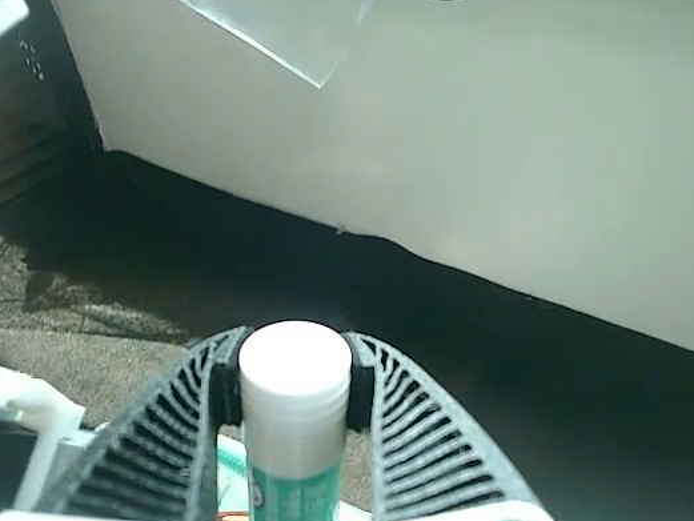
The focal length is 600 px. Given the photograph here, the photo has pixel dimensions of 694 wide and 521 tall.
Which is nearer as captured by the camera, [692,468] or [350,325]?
[692,468]

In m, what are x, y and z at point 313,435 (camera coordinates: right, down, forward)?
(-0.006, 0.034, 0.116)

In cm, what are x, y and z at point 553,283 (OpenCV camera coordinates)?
(15.9, 1.7, 46.9)

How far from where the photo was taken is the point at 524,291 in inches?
19.23

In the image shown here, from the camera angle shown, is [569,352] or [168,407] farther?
[569,352]

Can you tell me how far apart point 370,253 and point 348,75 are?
15.3 cm

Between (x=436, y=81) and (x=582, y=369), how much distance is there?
0.737ft

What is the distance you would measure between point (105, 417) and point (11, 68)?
1.449ft

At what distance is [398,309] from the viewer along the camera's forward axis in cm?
47.6

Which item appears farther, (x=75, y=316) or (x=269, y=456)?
(x=75, y=316)

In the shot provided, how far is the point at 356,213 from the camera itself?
55.2 centimetres

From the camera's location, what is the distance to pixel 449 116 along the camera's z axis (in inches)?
17.10

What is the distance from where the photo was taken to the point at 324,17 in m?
0.383

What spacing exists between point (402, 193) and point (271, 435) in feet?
1.326

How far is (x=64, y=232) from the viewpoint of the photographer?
591 mm

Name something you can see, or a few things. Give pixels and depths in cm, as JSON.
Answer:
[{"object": "glue stick", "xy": [293, 393], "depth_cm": 11.1}]

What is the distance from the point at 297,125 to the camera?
531 mm

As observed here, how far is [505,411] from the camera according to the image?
0.401 metres
